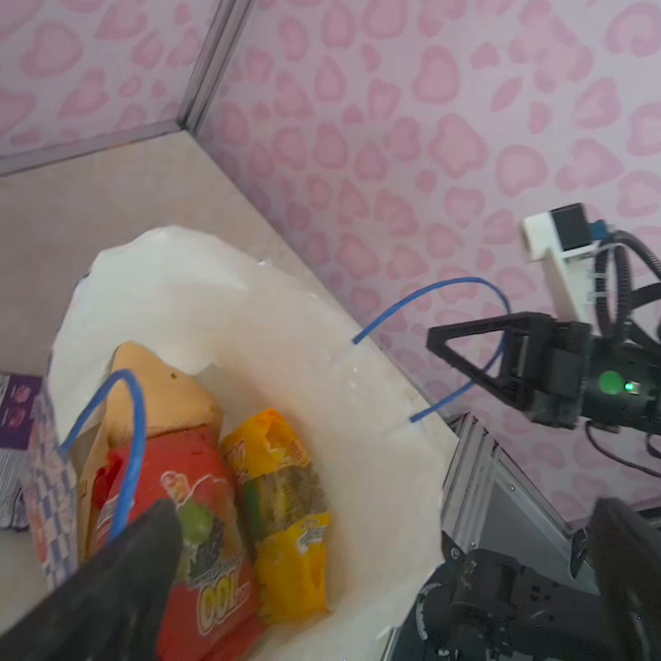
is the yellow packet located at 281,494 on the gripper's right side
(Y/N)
N
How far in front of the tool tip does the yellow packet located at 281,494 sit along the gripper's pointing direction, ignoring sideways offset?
8.3 inches
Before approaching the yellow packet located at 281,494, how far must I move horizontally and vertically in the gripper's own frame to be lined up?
left by 3.5 inches / down by 10.2 inches
